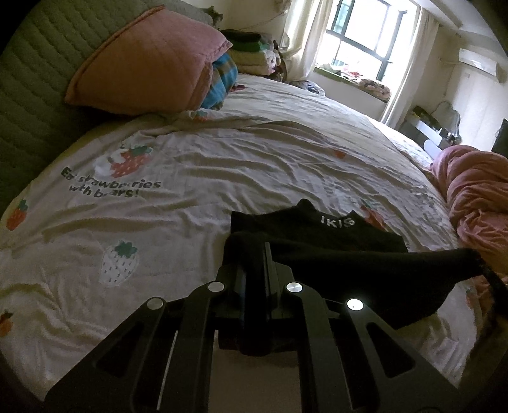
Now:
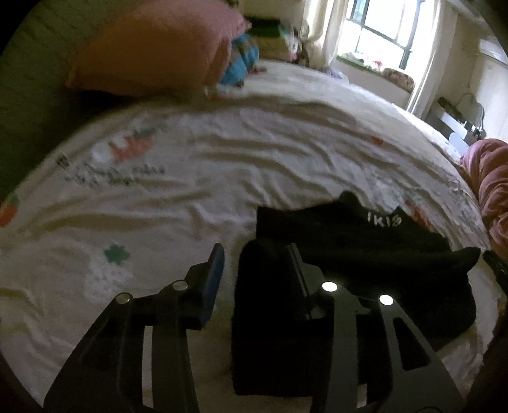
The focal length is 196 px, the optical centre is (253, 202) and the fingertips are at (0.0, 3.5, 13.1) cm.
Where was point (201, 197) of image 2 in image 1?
[189, 205]
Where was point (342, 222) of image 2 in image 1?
[297, 224]
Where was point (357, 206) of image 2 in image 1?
[312, 211]
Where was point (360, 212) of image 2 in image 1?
[314, 216]
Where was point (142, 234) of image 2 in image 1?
[145, 233]
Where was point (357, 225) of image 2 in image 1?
[314, 226]
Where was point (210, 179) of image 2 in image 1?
[195, 191]
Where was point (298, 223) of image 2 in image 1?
[264, 224]
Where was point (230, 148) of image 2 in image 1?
[210, 165]
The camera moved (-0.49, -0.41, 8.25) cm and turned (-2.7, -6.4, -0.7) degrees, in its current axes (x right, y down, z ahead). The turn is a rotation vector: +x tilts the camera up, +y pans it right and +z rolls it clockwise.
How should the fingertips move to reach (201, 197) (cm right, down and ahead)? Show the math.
Match in image 1: (189, 205)
Lens distortion: too large to triangulate
Estimated depth ~ 24.8 cm
Right of the camera ~ -6.8 cm
Down from the camera ~ -0.6 cm
From the fingertips = (right, down, depth) - fingertips = (-6.8, -0.6, 24.8) - (0.0, 3.5, 13.1) = (-6.8, -4.1, 11.7) cm
Between the fingers? no
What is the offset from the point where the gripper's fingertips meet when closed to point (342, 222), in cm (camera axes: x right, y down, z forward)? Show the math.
Match in image 1: (297, 224)
Lens distortion: too large to triangulate
Estimated depth ~ 24.7 cm
Right of the camera ~ 12.0 cm
Down from the camera ~ 2.7 cm
From the fingertips = (right, down, depth) - fingertips = (12.0, 2.7, 24.7) - (0.0, 3.5, 13.1) = (12.0, -0.8, 11.6) cm
Between the fingers? no
